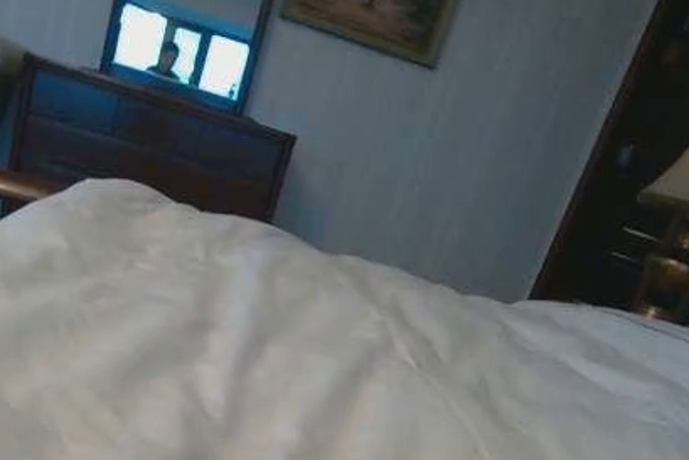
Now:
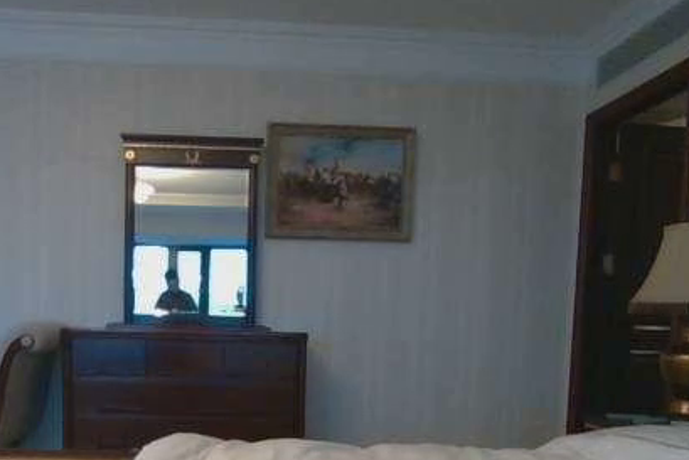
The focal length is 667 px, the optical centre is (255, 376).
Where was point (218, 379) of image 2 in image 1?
[188, 161]
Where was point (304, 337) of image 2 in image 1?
[291, 139]
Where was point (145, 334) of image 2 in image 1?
[121, 87]
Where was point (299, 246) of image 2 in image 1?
[312, 38]
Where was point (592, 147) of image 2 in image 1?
[660, 15]
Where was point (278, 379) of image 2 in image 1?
[252, 179]
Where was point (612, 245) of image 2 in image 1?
[637, 134]
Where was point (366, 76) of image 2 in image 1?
out of view
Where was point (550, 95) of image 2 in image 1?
out of view
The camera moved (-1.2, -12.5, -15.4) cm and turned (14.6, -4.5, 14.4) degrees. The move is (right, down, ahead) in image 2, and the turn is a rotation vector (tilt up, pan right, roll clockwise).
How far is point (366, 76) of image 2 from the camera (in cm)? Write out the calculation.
Same point in image 1: out of view, so can't triangulate
Depth ≈ 356.1 cm
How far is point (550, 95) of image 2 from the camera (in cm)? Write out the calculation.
Same point in image 1: out of view, so can't triangulate
Depth ≈ 363.4 cm
